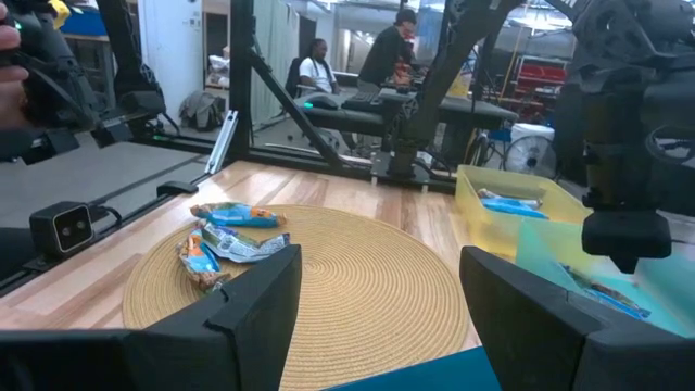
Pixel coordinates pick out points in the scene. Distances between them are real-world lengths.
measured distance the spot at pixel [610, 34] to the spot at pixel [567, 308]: 35 centimeters.
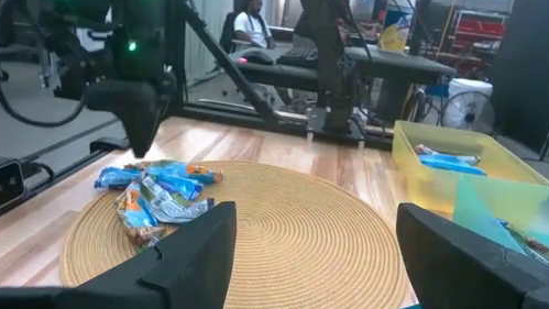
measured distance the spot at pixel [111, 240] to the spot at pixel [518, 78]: 375 centimeters.
